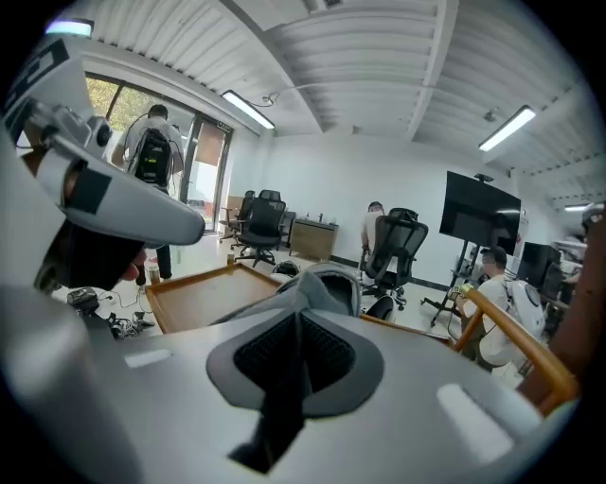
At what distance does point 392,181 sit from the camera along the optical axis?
7.410 feet

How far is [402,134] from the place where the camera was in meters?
2.070

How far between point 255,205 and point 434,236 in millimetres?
3140

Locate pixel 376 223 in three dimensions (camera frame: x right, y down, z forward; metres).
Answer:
(0.749, -0.151, 1.313)

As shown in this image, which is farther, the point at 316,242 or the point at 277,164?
the point at 277,164

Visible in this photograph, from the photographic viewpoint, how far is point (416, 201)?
2.113 meters

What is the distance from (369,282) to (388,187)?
1772 mm

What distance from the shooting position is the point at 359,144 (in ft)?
7.960

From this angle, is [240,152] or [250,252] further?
[240,152]

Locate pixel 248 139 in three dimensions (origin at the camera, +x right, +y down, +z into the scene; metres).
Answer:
(-1.278, -2.445, 2.980)

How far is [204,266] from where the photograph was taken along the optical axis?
69.78 inches

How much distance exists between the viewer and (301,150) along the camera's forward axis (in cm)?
289.5

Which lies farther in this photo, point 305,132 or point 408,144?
point 305,132

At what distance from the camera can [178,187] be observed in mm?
2308

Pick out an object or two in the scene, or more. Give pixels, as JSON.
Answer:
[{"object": "slipper", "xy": [322, 283]}]

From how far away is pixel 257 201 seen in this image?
2.137 m

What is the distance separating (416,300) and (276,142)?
4.236 m

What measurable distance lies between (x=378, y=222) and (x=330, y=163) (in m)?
1.960
